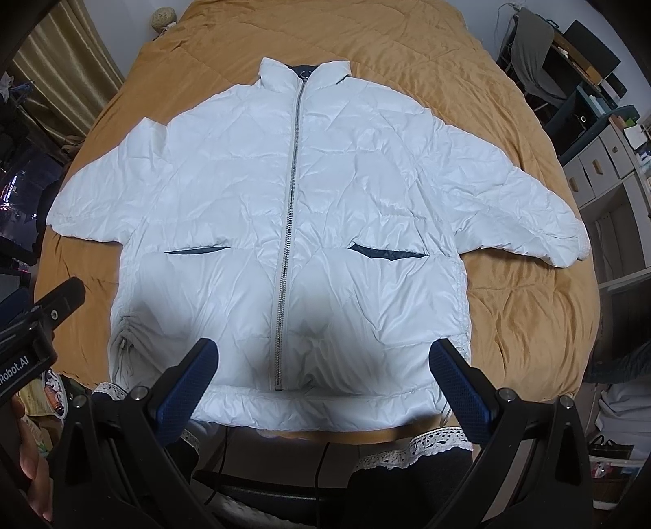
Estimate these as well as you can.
Of the spot at pixel (287, 153) and the spot at pixel (227, 266), the more distant from the viewpoint is the spot at pixel (287, 153).
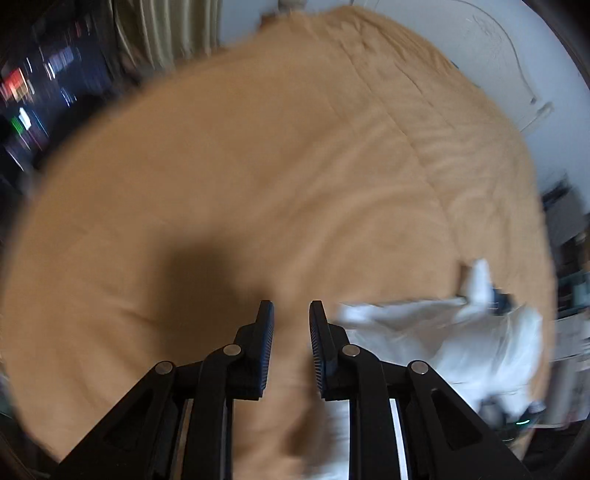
Of the spot at pixel (208, 369) and the spot at pixel (205, 425), the more distant from the viewpoint is the spot at pixel (208, 369).
